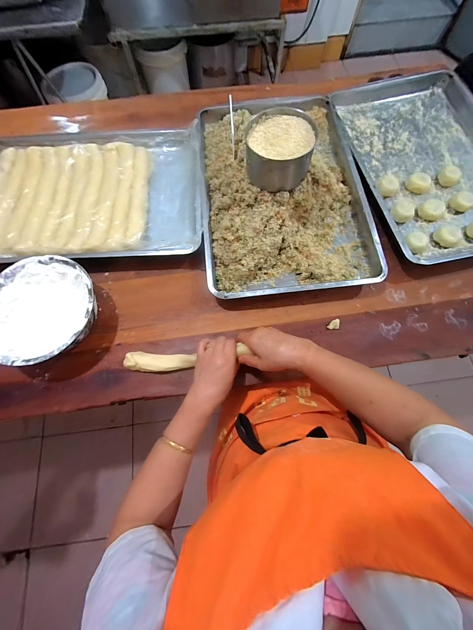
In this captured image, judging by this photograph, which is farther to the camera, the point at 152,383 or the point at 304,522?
the point at 152,383

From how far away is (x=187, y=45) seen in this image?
137.7 centimetres

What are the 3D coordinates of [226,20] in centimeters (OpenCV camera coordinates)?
(-5.0, -143.9, 115.2)

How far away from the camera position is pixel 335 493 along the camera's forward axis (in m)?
0.211

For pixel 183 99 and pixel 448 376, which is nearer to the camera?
pixel 183 99

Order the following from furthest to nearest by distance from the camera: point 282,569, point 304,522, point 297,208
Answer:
point 297,208 > point 304,522 > point 282,569

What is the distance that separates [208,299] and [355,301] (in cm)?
33.9

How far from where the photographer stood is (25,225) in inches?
22.78

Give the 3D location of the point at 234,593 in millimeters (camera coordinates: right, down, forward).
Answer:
(-1, 205, 173)

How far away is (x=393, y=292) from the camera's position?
1.797 ft

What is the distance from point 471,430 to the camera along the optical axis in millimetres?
1085

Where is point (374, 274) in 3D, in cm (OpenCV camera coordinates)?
(31.6, -9.2, 54.3)

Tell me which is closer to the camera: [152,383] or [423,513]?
[423,513]

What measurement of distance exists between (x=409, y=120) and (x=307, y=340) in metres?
0.808

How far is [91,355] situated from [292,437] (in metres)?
0.442

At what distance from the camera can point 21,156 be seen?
63.3cm

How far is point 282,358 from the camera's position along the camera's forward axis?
387 millimetres

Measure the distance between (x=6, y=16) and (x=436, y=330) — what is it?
5.961 ft

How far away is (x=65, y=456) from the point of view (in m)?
1.046

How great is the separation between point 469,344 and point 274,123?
0.620 metres

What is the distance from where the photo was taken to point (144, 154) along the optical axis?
64.3 cm

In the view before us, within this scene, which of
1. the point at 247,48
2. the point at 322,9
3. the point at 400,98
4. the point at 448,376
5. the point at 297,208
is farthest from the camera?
the point at 247,48

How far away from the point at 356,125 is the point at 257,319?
677 millimetres
